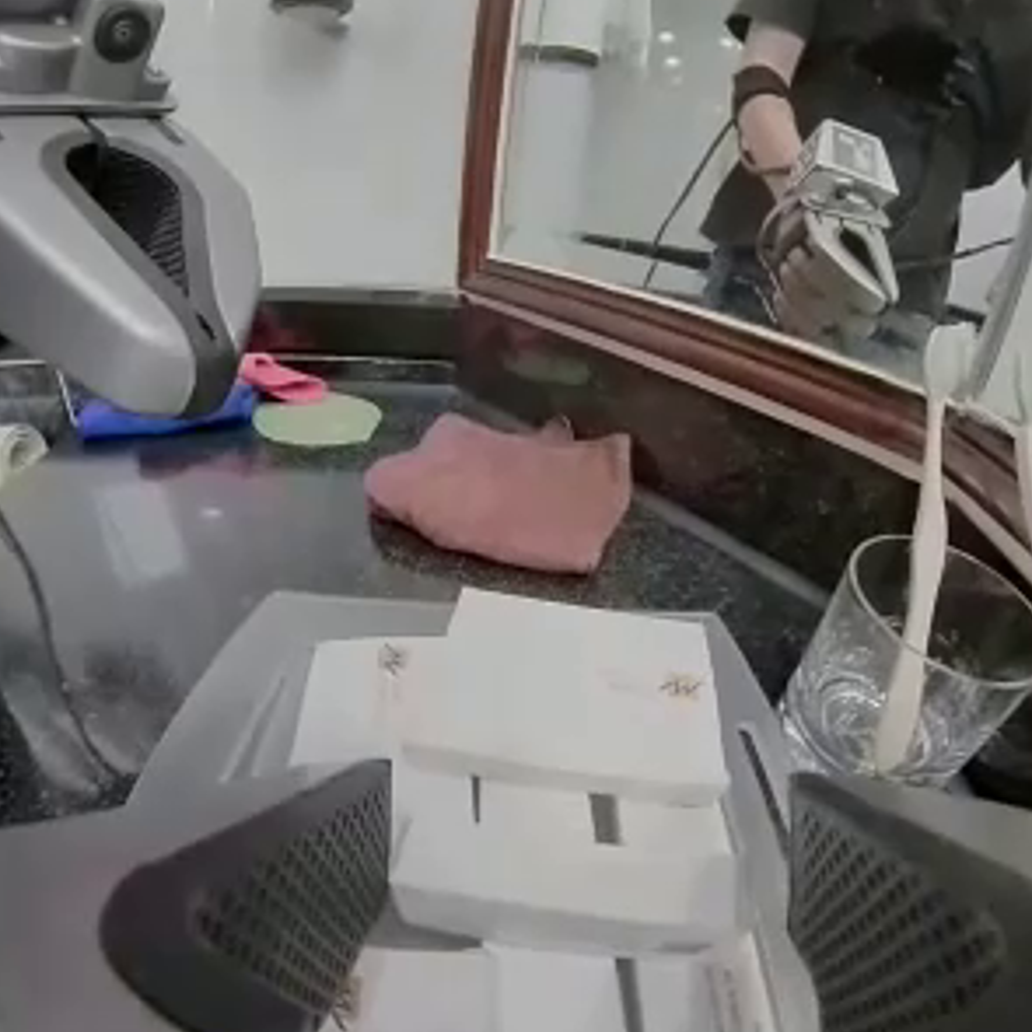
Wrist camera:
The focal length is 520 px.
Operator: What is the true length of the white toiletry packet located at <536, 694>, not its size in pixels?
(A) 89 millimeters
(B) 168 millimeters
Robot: A
